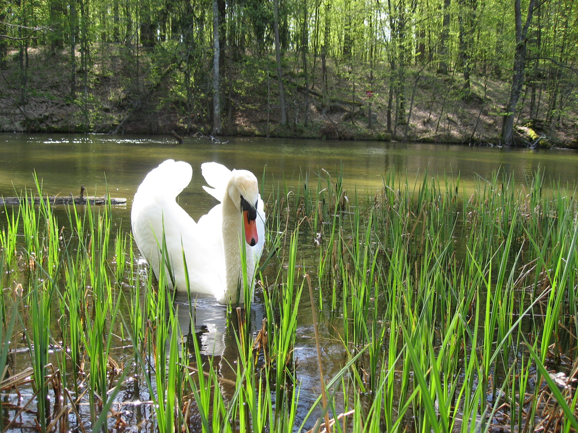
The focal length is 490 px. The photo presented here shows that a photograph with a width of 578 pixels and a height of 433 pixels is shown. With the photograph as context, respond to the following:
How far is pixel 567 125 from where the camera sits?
2770 cm

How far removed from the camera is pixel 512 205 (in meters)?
4.87

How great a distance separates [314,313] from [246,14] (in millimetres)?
28131

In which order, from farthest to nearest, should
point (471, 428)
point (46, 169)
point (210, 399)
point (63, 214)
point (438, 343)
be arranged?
point (46, 169), point (63, 214), point (438, 343), point (210, 399), point (471, 428)

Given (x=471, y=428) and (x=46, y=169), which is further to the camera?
(x=46, y=169)

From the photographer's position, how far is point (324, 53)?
3047 cm

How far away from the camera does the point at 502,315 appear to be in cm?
223

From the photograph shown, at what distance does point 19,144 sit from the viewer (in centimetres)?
1691

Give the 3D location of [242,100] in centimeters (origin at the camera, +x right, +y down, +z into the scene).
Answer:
(-294, -733, 3089)

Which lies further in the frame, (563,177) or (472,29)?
(472,29)

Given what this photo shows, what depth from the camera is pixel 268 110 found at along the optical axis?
27969 mm

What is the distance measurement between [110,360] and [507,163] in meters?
15.7

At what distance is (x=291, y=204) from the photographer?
7.26 meters

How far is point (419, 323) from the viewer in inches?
75.2

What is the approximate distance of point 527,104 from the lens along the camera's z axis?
32188mm

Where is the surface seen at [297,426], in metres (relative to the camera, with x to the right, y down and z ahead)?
(0.04, 0.97, 2.26)

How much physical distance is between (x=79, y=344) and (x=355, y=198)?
8.32 ft

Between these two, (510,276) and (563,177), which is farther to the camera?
(563,177)

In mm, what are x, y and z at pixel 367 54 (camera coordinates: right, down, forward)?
(5854, -12005, 36344)

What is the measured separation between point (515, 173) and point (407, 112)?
18.2 meters

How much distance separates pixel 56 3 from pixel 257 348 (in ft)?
99.4

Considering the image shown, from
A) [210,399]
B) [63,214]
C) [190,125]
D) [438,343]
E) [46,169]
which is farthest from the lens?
[190,125]

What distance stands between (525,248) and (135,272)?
12.5 feet
